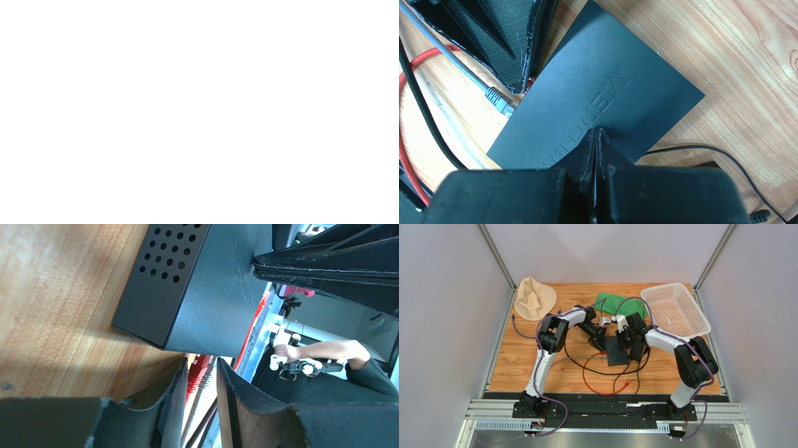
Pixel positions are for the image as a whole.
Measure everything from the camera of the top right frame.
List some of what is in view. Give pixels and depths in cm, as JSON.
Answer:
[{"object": "grey plug", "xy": [498, 99], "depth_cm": 17.4}]

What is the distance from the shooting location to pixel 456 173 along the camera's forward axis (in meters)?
0.034

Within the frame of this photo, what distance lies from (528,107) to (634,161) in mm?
93

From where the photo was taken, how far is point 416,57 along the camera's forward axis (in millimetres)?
201

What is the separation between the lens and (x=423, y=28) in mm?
176

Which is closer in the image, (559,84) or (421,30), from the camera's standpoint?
(559,84)

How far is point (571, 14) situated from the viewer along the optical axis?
0.161 meters

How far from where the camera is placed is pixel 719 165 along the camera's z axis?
16.4 cm

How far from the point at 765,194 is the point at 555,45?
0.694 feet

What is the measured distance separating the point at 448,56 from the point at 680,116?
199mm

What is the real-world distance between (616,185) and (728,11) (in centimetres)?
16.0

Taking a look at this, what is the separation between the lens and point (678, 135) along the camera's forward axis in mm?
165

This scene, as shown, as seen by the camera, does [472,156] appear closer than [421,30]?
No

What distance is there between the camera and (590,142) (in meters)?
0.115

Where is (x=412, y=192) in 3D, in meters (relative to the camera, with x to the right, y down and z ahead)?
(-0.240, 0.106, 0.261)

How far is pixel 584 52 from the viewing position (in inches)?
5.52

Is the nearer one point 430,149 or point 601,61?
point 601,61

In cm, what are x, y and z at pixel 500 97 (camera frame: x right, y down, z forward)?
(-8.3, -1.2, 17.4)
